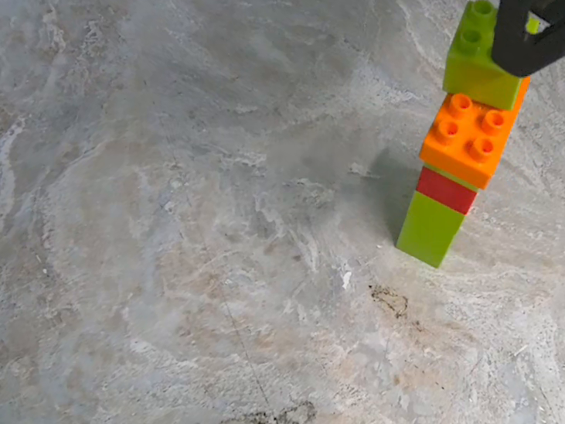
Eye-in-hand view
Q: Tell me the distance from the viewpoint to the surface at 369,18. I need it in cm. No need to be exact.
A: about 44 centimeters
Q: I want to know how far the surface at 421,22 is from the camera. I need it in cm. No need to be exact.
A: about 44 centimeters
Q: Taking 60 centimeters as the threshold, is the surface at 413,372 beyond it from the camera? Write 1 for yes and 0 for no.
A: 0
